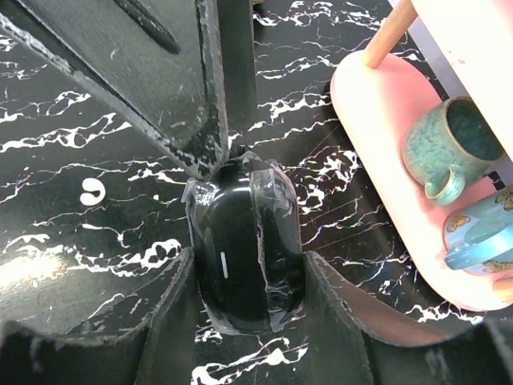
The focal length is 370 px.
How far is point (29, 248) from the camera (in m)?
0.352
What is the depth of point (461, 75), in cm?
33.6
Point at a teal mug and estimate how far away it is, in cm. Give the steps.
Location: (449, 148)
Edges: (425, 115), (473, 181)
Size in pixels = sqrt((473 - 425)**2 + (181 - 115)**2) = 82 px
Real size ~ 9.4 cm
Depth = focal length * real size / size in pixels = 370 * 9.4 / 82 = 42.4 cm
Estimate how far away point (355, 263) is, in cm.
44.5
